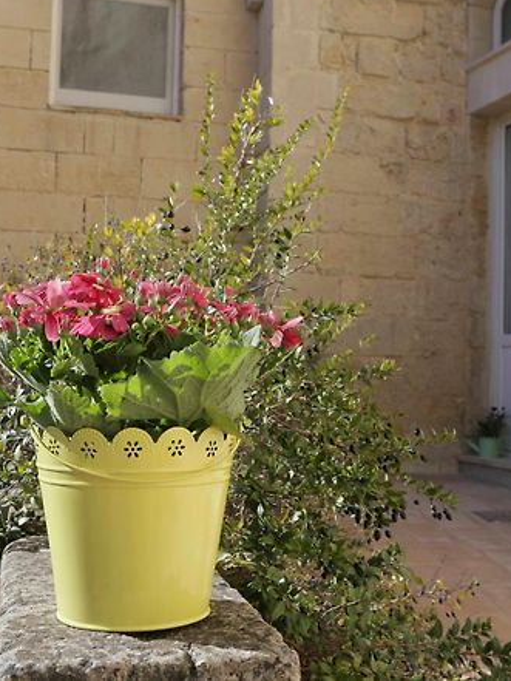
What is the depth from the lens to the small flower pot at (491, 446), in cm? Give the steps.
Edges: (477, 447), (501, 447)
Physical size across the view ≈ 14.9 cm
Size in pixels = 501 - 477 = 24 px
Focal length ≈ 900 px
Distance from the camera = focal length × physical size / size in pixels = 900 × 14.9 / 24 = 558.8 cm
